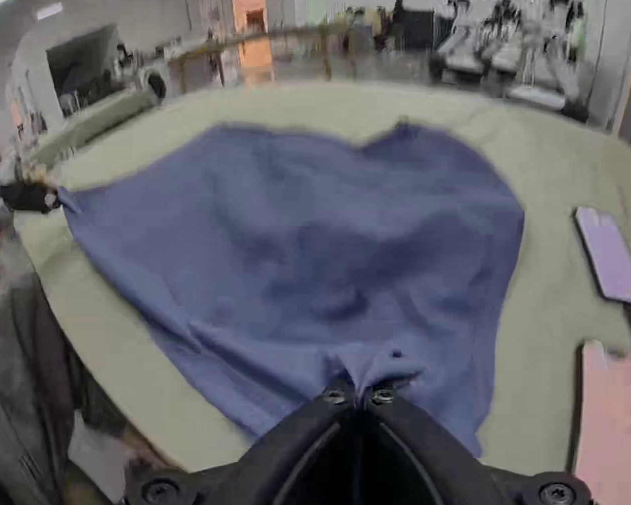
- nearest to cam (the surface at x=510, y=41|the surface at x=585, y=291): The surface at x=585, y=291
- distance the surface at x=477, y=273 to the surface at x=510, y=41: 4.950 m
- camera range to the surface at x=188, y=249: 0.322 m
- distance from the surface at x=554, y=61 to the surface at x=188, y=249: 2.626 m
